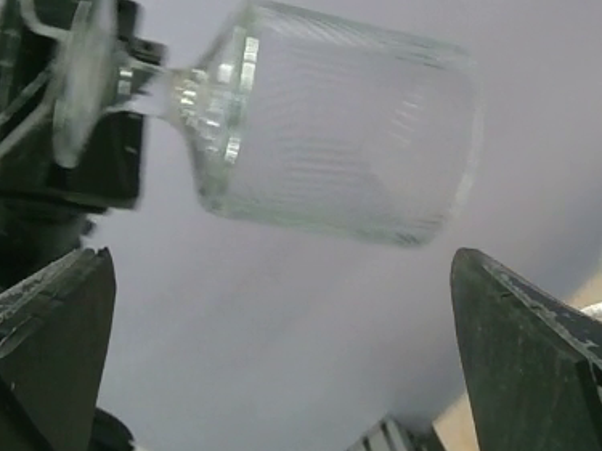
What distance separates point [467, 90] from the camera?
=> 201 mm
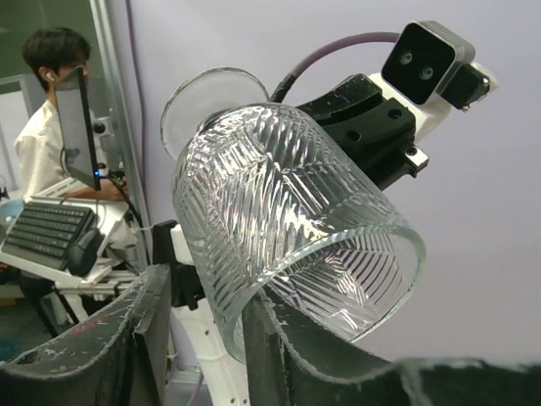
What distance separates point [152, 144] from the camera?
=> 833 mm
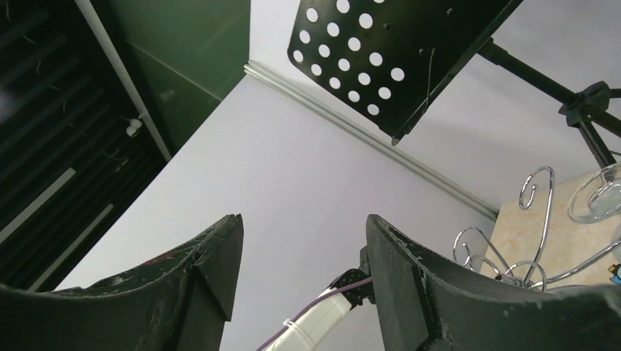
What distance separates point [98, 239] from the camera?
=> 2671 mm
